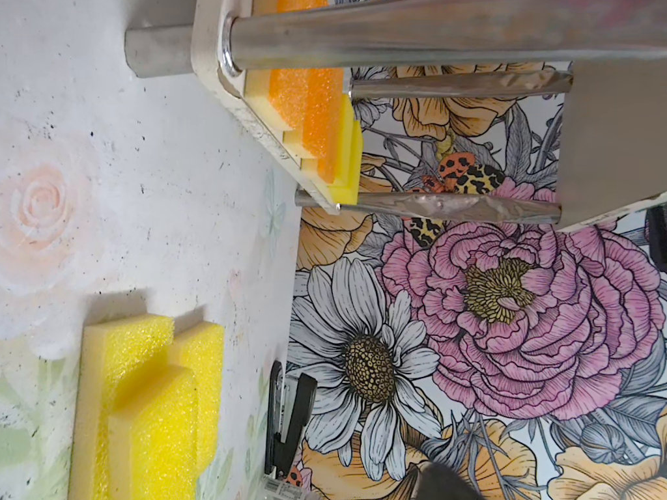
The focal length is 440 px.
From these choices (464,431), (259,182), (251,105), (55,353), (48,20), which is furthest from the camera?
(464,431)

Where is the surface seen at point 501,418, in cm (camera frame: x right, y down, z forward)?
(23.9, 24.0, 76.9)

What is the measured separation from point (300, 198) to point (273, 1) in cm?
44.4

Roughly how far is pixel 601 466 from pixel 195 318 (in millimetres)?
655

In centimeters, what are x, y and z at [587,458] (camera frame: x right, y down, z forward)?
(34.0, 27.8, 75.3)

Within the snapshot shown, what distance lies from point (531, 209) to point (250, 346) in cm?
39.8

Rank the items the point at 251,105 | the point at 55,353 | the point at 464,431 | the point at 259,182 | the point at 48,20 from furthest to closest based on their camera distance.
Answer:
the point at 464,431, the point at 259,182, the point at 251,105, the point at 55,353, the point at 48,20

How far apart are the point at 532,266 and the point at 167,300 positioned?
24.19 inches

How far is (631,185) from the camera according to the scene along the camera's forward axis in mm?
467

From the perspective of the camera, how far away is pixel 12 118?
0.521 ft

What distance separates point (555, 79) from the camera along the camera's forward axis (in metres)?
0.680

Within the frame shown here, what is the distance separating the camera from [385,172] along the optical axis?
2.652ft

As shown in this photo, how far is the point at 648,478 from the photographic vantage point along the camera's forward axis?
74.2cm

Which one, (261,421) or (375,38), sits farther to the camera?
(261,421)

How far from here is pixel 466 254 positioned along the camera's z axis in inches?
30.95

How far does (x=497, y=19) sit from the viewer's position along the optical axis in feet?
0.682

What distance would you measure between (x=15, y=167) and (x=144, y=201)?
0.107 metres

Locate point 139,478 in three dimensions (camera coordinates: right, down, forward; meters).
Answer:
(-0.103, 0.115, 0.216)

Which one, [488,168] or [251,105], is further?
[488,168]

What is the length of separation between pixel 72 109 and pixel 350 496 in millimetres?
774

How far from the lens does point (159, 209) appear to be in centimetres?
28.9

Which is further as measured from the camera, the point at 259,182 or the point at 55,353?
the point at 259,182

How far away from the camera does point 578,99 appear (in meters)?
0.640
